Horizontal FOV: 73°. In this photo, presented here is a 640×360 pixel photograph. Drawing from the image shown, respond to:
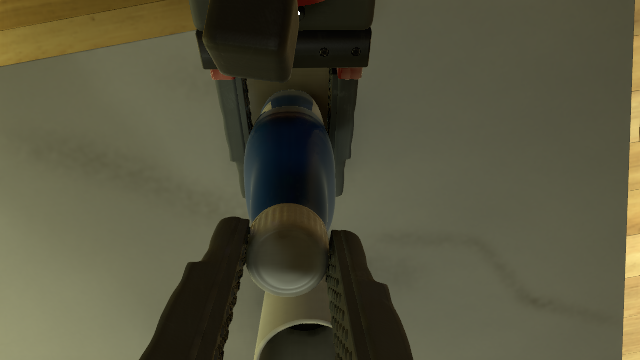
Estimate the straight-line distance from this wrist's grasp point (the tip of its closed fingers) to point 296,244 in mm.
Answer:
17

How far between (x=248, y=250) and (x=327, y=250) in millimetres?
27

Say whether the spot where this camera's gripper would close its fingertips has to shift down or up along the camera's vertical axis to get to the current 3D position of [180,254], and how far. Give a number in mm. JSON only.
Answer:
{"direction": "down", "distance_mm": 43}

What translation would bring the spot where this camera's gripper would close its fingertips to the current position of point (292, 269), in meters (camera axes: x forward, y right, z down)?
(-0.014, 0.003, 0.007)

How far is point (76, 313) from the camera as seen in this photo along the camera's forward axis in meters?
0.406

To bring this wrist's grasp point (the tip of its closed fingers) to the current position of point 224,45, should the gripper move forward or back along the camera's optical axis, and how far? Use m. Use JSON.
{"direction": "back", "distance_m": 0.045}

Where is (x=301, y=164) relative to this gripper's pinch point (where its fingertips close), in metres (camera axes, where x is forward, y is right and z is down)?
(0.026, 0.004, -0.031)

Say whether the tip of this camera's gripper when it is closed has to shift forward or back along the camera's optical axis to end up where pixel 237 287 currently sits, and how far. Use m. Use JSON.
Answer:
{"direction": "back", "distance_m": 0.035}

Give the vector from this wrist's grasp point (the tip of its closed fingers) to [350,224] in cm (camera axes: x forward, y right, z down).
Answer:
(22.9, 4.0, 1.6)

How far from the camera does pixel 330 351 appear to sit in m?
0.379

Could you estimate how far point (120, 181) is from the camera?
1.219ft

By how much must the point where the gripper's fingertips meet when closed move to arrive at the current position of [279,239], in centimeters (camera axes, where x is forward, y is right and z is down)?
(-1.7, -0.2, -0.4)

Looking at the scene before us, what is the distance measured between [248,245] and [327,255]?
28mm

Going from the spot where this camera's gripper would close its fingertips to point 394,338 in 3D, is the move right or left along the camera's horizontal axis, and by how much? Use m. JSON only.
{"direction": "right", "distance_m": 0.030}

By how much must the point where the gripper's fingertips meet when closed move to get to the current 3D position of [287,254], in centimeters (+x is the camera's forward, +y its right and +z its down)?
(-1.6, 0.1, 0.1)

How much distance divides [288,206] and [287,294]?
0.031 m

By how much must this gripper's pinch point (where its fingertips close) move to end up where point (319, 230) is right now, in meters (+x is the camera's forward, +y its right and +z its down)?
(-0.012, 0.012, -0.006)

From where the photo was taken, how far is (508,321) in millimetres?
435

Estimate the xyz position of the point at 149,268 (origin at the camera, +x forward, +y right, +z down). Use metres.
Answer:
(0.397, -0.156, 0.081)

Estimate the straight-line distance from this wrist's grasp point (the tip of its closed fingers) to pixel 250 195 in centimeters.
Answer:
5.3
